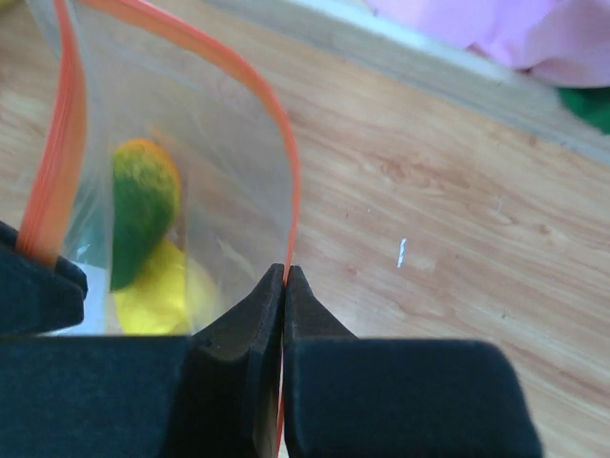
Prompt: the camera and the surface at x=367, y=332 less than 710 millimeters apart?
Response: yep

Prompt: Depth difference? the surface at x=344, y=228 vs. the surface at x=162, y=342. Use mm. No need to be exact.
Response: about 300 millimeters

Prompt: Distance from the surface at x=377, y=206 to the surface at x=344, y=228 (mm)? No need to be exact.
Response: about 37 millimeters

